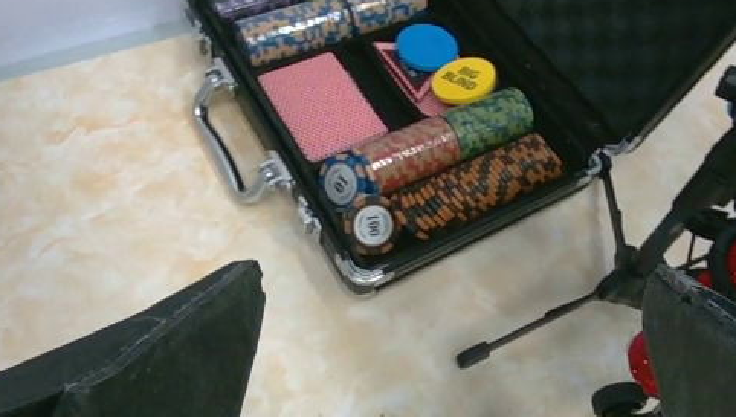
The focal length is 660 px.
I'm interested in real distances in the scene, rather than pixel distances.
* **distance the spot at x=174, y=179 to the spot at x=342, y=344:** 17cm
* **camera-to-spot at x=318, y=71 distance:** 52cm
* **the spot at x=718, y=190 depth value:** 32cm
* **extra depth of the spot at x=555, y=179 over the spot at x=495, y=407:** 6cm
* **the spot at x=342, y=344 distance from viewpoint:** 42cm
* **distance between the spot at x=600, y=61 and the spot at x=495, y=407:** 26cm
